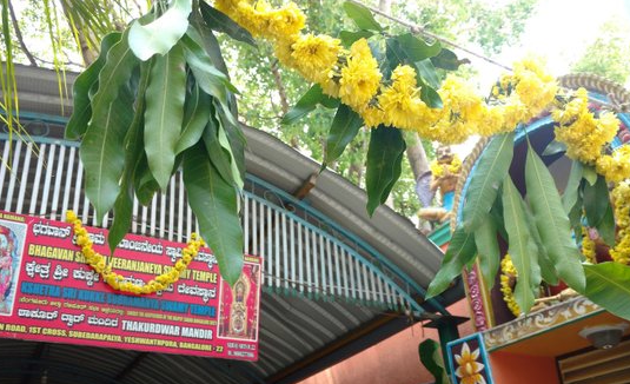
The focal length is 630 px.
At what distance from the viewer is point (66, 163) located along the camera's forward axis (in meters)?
5.41

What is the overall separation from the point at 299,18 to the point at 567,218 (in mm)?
1307

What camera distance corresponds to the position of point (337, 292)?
563 centimetres

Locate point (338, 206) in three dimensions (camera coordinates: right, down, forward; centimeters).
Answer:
(22, 14, 597)

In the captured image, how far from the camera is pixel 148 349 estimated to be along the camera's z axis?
4.88 meters

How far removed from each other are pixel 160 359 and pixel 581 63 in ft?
38.0

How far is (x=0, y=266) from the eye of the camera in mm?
4470

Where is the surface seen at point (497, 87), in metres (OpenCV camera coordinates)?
(0.82, -0.47, 2.86)

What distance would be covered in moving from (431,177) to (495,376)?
10.5 feet

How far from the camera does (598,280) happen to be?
3033mm

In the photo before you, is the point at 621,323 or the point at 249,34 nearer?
the point at 249,34

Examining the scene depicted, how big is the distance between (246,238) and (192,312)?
0.90 meters

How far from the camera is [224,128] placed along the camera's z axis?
1682mm

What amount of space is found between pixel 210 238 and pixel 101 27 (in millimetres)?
824

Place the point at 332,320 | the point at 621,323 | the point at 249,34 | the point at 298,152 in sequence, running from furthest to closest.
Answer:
the point at 332,320, the point at 298,152, the point at 621,323, the point at 249,34

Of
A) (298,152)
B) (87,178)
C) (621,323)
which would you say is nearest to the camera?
(87,178)

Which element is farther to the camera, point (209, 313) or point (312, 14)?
point (312, 14)

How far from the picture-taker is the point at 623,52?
48.2ft

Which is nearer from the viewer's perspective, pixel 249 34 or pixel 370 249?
pixel 249 34

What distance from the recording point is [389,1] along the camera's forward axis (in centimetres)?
1104

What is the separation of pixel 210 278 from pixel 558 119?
127 inches

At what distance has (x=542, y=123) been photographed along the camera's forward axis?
5151 mm

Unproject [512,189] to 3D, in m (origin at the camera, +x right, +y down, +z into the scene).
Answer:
(0.82, -0.01, 2.62)
